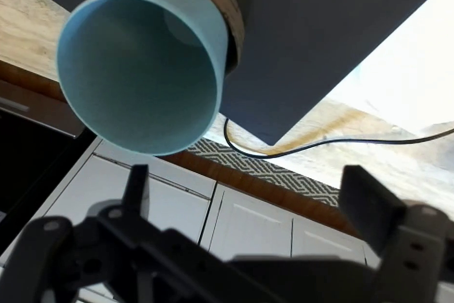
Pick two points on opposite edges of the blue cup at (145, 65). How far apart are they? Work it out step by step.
True span ~ 8.6 cm
Edge pixels: (56, 54), (224, 75)
Apparent span = sqrt((224 - 56)**2 + (75 - 54)**2) = 169 px
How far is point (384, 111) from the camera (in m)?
0.48
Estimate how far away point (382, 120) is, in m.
0.50
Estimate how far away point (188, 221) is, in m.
1.30
